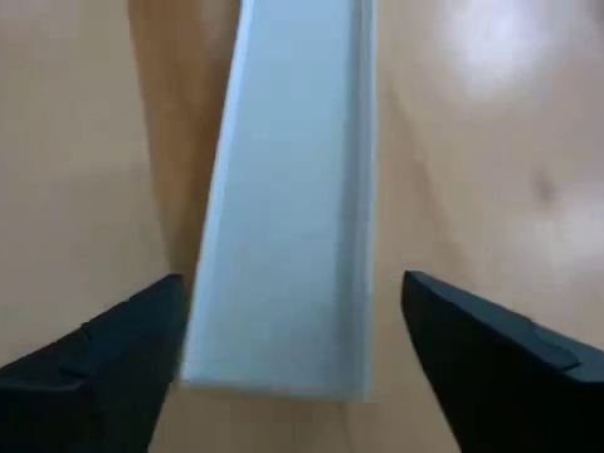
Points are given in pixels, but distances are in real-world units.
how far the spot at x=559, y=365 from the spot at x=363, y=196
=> 0.08 metres
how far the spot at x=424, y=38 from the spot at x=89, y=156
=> 0.14 metres
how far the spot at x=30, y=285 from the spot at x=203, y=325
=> 0.05 metres
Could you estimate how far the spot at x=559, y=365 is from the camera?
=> 0.06 metres
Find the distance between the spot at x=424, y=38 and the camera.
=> 0.17 metres
